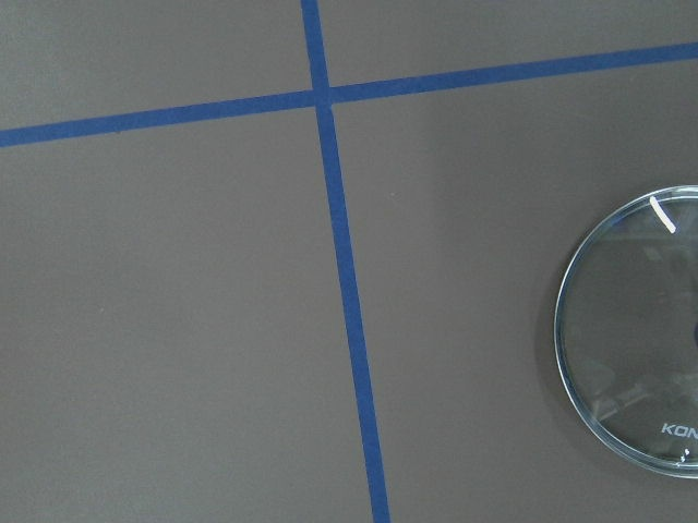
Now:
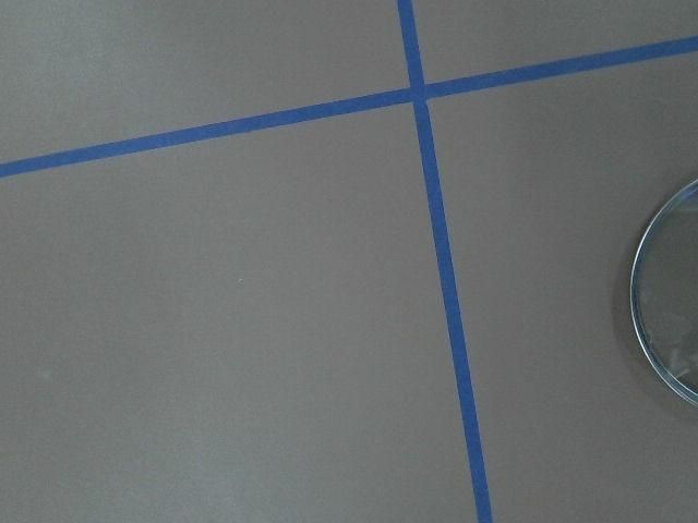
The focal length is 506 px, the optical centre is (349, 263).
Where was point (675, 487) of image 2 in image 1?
out of view
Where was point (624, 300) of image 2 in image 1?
[547, 338]
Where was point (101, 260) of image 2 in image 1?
out of view
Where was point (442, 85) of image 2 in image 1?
[349, 89]
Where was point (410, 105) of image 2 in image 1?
[312, 109]
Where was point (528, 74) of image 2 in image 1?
[445, 82]
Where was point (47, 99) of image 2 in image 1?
out of view
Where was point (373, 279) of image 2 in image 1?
[265, 310]
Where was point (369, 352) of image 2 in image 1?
[258, 397]
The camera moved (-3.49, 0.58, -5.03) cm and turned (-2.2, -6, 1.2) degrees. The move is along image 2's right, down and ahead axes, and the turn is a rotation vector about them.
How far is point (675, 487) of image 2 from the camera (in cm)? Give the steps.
In image 1: out of view, so can't triangulate
Depth by eye ≈ 34.5 cm
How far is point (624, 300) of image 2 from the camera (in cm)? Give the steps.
In image 1: (547, 338)
Lens distortion: small
Without the rotation = (547, 338) rotated by (2.2, 6, -1.2) degrees = (611, 316)
Parallax in y = 316 - 300 = 16 px
Pixels from centre = 316 - 263 = 53 px
Depth = (focal length · move down - pixels from centre · move ahead) / parallax = (506 · 0.58 - 53 · (-5.03)) / 16 = (293.48 - (-266.59)) / 16 = 560.07 / 16 = 35.0 cm
